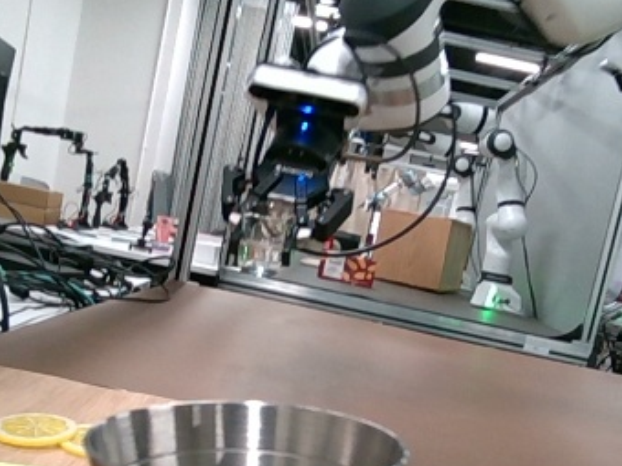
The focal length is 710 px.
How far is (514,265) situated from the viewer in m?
2.93

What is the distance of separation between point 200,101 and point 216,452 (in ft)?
4.96

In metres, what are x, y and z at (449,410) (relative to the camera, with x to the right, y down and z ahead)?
(0.173, 0.222, 0.871)

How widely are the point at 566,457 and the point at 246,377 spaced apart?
0.37 meters

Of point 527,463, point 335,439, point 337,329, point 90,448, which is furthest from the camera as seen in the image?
point 337,329

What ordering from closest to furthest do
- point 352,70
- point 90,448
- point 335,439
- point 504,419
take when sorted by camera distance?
point 90,448, point 335,439, point 352,70, point 504,419

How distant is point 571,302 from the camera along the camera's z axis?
8.199 ft

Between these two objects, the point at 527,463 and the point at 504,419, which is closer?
the point at 527,463

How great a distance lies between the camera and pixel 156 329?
3.281ft

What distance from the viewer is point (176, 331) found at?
3.325 feet

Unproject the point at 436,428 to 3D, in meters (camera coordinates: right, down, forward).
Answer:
(0.140, 0.218, 0.774)

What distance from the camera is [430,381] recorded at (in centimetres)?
104.6

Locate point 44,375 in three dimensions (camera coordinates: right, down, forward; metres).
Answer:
(-0.237, 0.127, 0.614)

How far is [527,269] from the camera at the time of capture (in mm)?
2956

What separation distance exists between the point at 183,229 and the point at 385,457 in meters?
1.52

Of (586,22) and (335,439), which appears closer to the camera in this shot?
(335,439)

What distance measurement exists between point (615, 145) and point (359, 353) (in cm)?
168.0

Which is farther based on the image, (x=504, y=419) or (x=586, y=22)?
(x=504, y=419)

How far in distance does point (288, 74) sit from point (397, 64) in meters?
0.11

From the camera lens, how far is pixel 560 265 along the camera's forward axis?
106.53 inches

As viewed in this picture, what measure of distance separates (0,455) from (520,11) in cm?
64.6

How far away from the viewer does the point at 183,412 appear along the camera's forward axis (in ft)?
0.48

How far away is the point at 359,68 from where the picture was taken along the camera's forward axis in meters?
0.75
